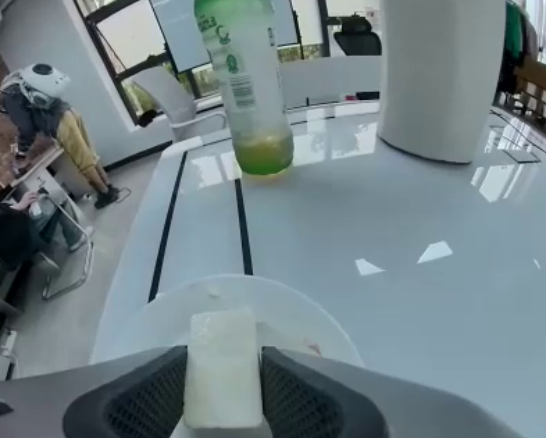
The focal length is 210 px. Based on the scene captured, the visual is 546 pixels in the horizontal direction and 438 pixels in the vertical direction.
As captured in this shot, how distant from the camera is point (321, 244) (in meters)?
0.163

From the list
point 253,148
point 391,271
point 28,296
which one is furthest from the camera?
point 28,296

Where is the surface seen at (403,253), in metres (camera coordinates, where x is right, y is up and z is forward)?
(0.097, -0.023, 0.149)

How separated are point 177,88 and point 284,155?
1.380 meters

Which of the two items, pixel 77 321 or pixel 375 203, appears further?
pixel 77 321

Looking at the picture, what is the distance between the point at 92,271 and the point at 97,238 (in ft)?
1.269

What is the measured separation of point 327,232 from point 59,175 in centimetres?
318.7

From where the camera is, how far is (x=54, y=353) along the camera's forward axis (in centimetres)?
68.9

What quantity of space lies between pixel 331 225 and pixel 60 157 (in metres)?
3.067

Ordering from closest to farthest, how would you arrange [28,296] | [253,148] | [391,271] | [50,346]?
[391,271] < [253,148] < [50,346] < [28,296]

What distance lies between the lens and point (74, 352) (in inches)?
28.24

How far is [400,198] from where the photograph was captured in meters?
0.189

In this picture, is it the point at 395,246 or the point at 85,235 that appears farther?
the point at 85,235

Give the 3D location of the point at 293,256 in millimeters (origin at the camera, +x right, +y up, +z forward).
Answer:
(16, -28, 158)

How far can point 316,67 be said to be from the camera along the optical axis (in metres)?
0.513

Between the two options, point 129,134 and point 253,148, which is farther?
point 129,134

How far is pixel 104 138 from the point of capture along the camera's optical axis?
2149 mm

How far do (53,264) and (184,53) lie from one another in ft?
7.302

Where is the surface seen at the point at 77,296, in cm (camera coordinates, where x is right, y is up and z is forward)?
(-134.9, -52.2, 99.9)

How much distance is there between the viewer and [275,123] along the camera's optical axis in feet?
0.637

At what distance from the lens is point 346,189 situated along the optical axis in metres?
0.204

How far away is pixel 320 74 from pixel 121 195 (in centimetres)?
215.1

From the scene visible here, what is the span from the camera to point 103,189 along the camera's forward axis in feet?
5.426
